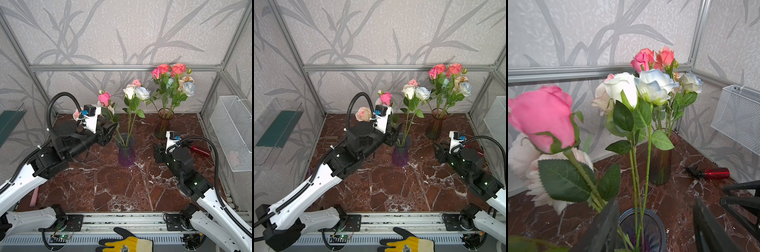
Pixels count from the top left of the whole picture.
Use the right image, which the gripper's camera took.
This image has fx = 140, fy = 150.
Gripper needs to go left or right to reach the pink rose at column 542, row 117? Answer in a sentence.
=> To center on the pink rose at column 542, row 117, the arm must translate left.
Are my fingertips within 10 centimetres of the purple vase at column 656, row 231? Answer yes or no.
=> no
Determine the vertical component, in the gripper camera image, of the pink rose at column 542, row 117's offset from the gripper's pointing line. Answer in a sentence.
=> Viewed through the wrist-mounted camera, the pink rose at column 542, row 117 is displaced vertically from the gripper's boresight by 4.0 centimetres up.
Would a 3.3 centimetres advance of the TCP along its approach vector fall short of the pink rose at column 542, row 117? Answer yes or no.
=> yes
